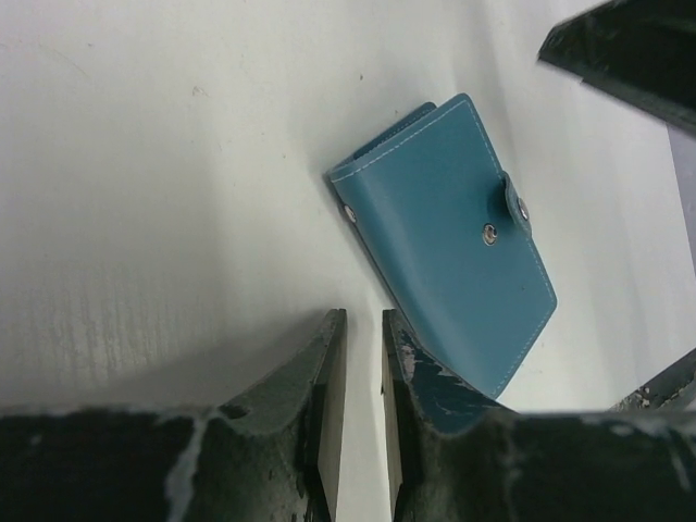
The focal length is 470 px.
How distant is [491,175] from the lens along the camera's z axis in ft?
0.589

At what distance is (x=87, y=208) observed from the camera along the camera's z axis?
11.2cm

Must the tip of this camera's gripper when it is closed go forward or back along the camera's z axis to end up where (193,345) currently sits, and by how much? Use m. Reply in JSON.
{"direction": "back", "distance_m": 0.027}

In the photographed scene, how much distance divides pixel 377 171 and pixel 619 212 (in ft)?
0.958

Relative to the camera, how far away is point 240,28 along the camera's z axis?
14.8 cm

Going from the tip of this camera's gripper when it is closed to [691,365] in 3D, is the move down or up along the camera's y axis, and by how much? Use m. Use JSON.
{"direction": "down", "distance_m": 0.088}

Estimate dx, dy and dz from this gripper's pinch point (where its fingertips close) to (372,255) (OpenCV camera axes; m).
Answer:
(0.003, -0.021, 0.008)

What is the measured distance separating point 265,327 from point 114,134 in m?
0.064

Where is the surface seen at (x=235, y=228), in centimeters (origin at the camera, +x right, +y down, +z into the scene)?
(-3.2, -0.9, 13.6)

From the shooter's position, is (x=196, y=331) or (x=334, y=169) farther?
(x=334, y=169)

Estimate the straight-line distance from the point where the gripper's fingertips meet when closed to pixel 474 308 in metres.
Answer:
0.045

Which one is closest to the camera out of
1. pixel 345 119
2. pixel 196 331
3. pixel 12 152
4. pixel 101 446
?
pixel 101 446

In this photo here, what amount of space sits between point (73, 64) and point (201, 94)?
0.105 feet

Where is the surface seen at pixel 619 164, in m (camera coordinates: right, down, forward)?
(0.222, -0.079, 0.373)

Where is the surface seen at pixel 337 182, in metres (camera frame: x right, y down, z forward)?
(-0.003, -0.025, 0.148)

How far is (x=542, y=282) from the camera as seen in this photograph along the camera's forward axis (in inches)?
7.85

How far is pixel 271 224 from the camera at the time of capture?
0.144 metres

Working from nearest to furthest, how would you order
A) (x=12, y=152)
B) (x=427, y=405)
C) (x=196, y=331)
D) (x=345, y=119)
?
(x=427, y=405) < (x=12, y=152) < (x=196, y=331) < (x=345, y=119)

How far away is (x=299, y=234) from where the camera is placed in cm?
15.1

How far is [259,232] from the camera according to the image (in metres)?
0.141

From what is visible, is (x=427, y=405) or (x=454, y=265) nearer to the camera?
(x=427, y=405)

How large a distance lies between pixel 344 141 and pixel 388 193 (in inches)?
1.33

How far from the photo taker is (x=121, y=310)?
0.113 meters

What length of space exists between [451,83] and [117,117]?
0.157m

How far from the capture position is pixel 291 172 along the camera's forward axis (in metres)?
0.152

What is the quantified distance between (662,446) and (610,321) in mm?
323

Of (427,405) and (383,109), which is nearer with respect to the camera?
(427,405)
